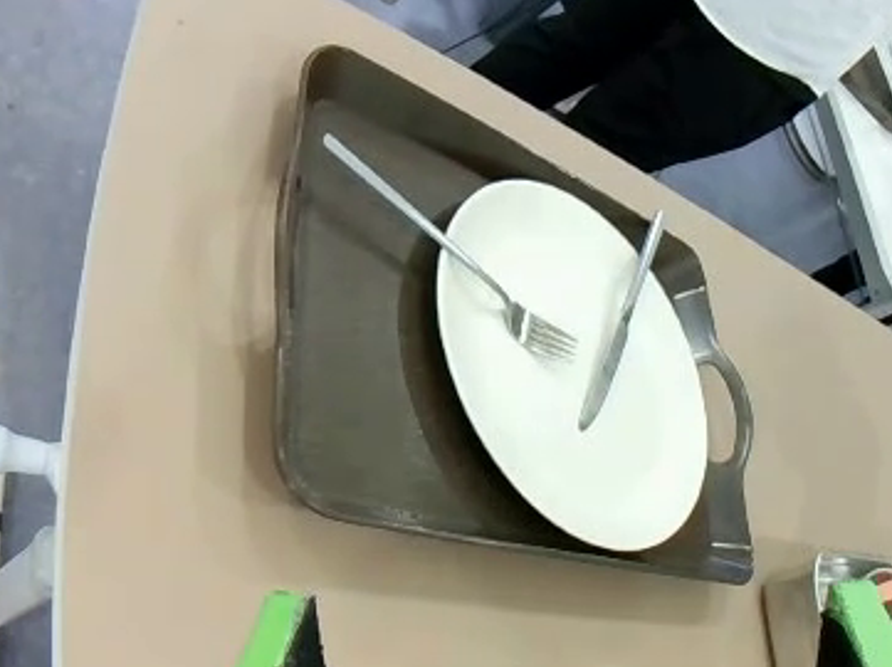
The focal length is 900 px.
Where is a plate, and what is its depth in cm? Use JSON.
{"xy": [618, 482], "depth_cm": 56.8}
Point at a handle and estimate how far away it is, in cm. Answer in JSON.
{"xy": [359, 169], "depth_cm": 48.3}
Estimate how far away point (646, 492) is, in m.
0.58
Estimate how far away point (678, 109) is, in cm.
125.2
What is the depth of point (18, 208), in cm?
114.3
